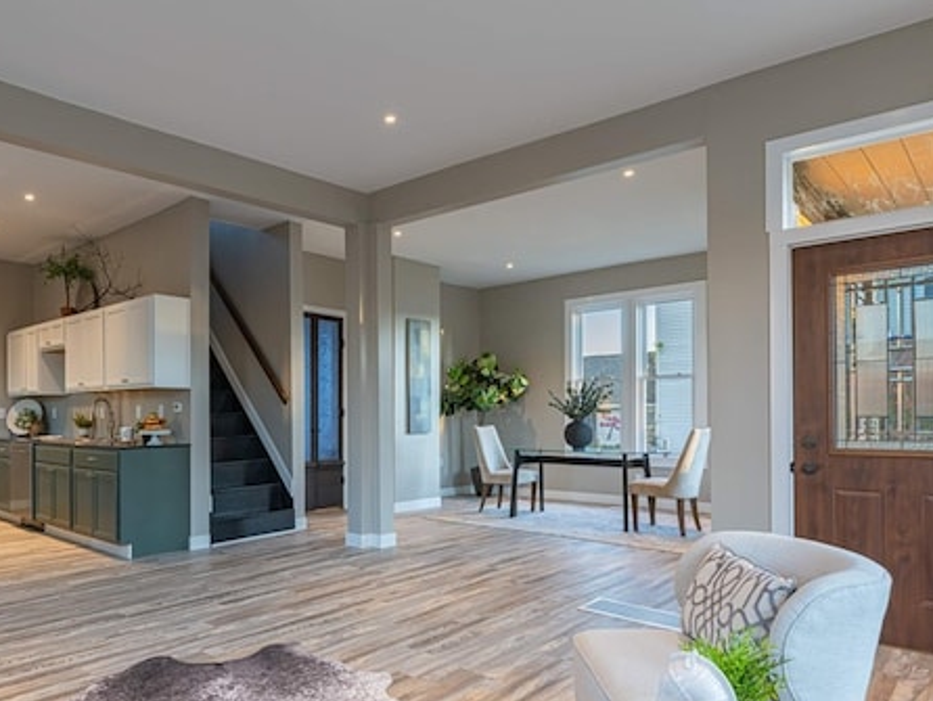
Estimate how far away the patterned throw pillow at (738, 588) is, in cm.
199.0
